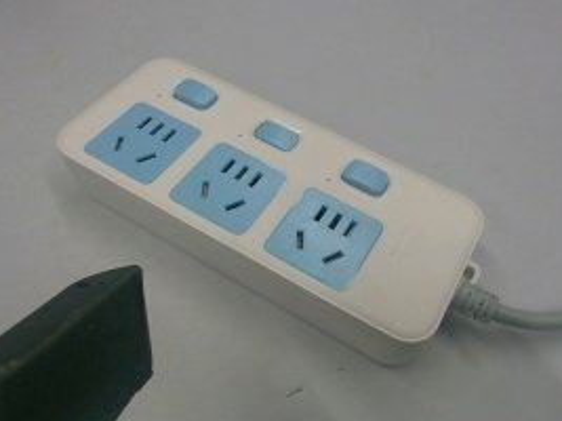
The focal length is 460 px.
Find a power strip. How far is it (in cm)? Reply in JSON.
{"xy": [272, 243], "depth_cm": 16.3}
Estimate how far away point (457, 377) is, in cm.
17.4
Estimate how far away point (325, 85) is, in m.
0.252
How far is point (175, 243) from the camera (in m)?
0.186
